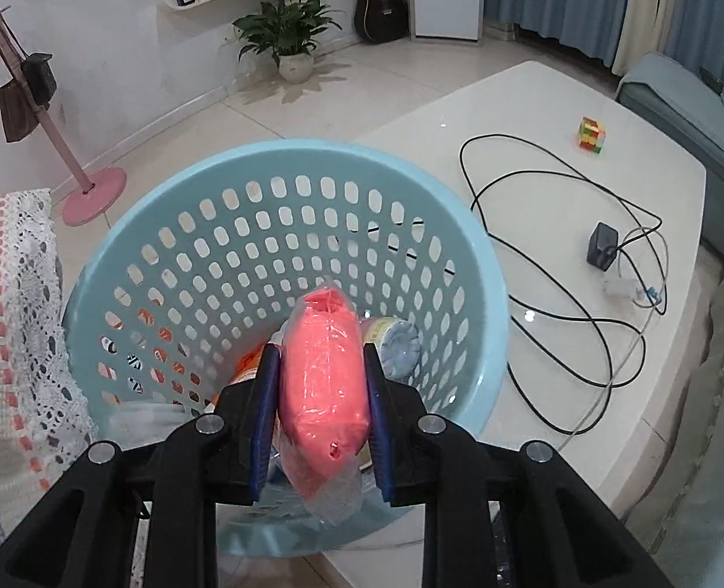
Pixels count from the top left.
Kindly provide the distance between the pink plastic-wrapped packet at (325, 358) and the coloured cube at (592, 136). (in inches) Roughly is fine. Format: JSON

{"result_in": 32}

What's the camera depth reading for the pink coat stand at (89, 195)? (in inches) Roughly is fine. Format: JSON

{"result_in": 48}

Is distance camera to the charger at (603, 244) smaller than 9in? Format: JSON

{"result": false}

